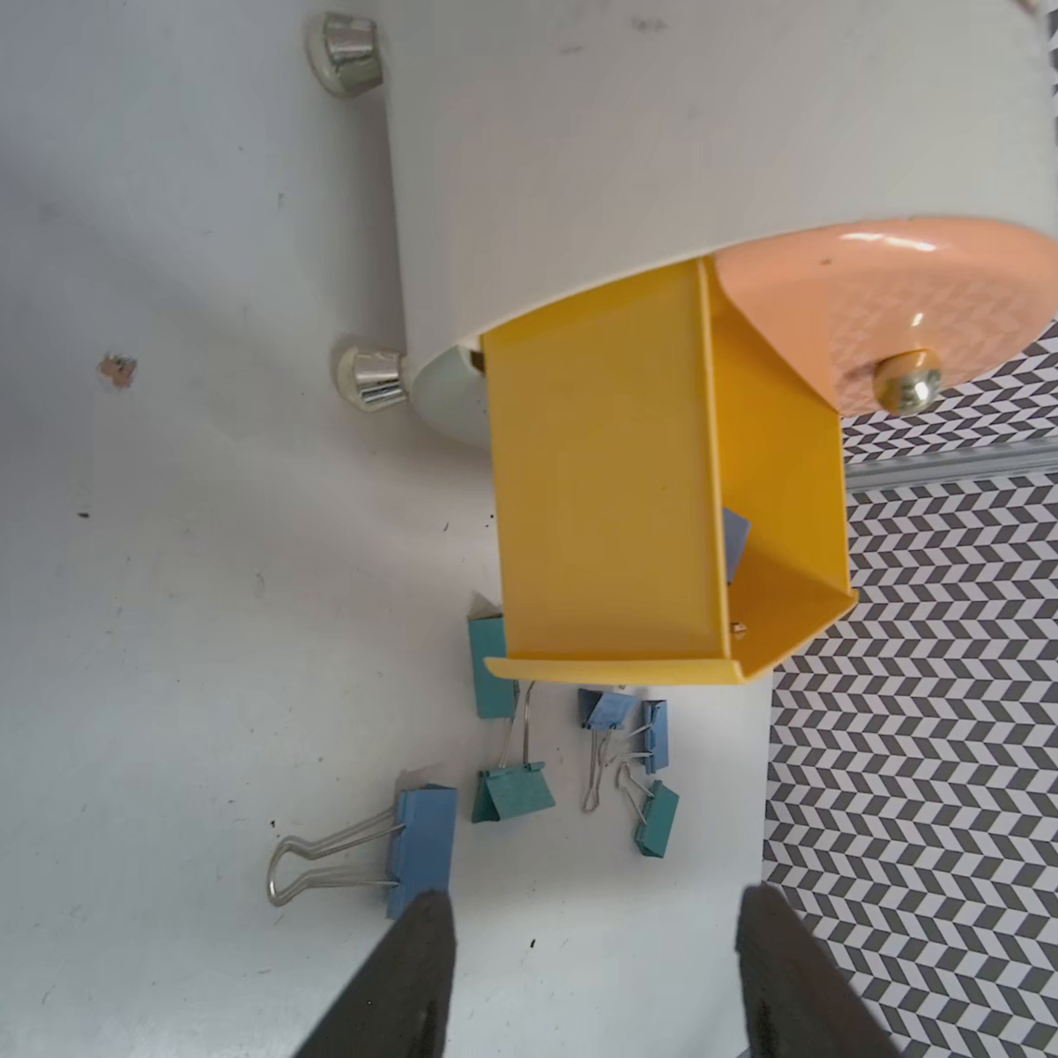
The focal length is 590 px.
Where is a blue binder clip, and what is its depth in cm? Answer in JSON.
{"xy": [421, 817], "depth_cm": 27.3}
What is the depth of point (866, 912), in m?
0.766
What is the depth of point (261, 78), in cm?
23.7
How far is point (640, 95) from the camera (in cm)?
14.7
